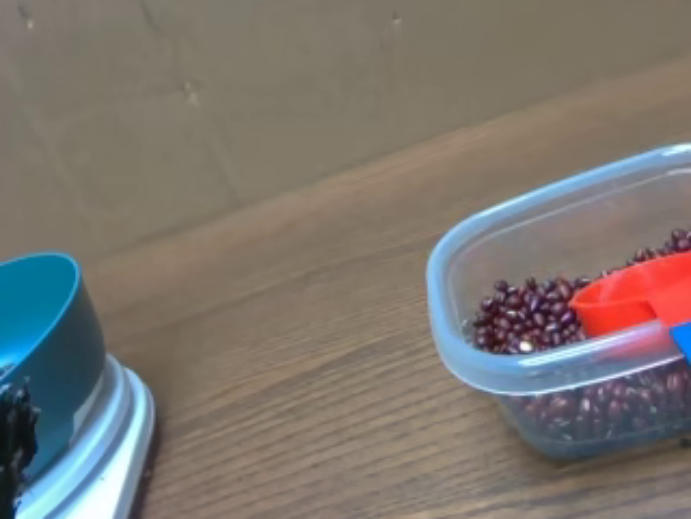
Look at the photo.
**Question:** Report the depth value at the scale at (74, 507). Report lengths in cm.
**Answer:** Roughly 34.0 centimetres.

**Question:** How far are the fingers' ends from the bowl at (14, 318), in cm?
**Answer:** Roughly 41.9 centimetres.

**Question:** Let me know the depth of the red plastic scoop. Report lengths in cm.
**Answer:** Roughly 26.7 centimetres.

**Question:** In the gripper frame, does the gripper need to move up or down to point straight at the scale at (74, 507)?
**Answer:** Down.

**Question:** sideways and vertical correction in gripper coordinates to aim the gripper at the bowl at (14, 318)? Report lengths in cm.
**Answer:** 23.0 centimetres to the left / 19.9 centimetres down.

